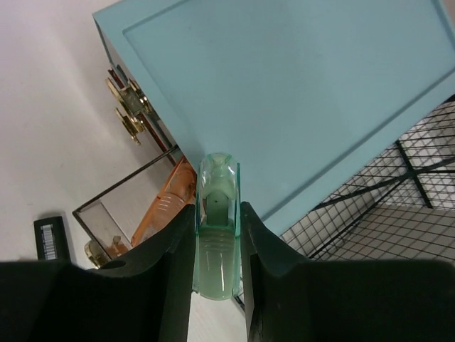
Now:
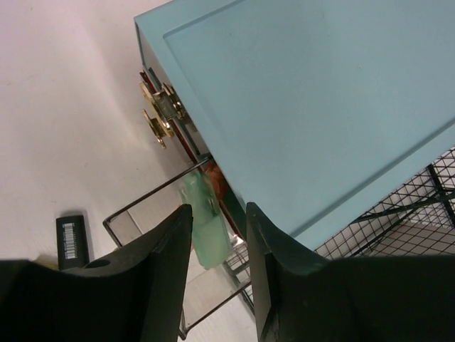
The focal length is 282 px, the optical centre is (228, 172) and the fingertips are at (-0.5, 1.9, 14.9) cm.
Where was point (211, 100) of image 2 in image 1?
[175, 93]
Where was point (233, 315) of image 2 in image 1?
[219, 306]
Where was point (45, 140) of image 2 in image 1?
[18, 143]
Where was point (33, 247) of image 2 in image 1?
[13, 251]
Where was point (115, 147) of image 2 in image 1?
[91, 147]
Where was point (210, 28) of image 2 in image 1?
[169, 22]
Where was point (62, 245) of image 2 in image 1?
[42, 247]
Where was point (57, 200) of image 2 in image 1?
[34, 203]
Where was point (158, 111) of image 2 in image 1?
[125, 106]
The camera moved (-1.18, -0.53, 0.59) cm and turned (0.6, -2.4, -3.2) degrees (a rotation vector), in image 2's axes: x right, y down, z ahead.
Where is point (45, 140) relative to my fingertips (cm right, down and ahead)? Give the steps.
Match in image 1: (18, 143)
Lens distortion: small
Without the rotation = (18, 143) rotated by (-0.6, 2.4, 3.2) degrees = (38, 136)
Disparity in x = 38 - 45 = -7 px, too small to triangulate
Estimated depth ≈ 26.4 cm
Right of the camera ≈ -17.4 cm
Down from the camera ≈ -3.1 cm
Offset = (right, down, depth) - fingertips = (-17.4, -3.1, 26.4) - (-0.5, 1.9, 14.9) = (-16.9, -5.0, 11.5) cm
Between the fingers? no
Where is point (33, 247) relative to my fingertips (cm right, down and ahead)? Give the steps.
Match in image 1: (13, 251)
Lens distortion: small
Without the rotation = (13, 251) rotated by (-0.6, 2.4, 3.2) degrees = (27, 240)
Disparity in y = 240 - 247 = -7 px, too small to triangulate
Estimated depth ≈ 26.2 cm
Right of the camera ≈ -18.4 cm
Down from the camera ≈ 7.0 cm
Offset = (right, down, depth) - fingertips = (-18.4, 7.0, 26.2) - (-0.5, 1.9, 14.9) = (-17.9, 5.1, 11.3) cm
Between the fingers? no
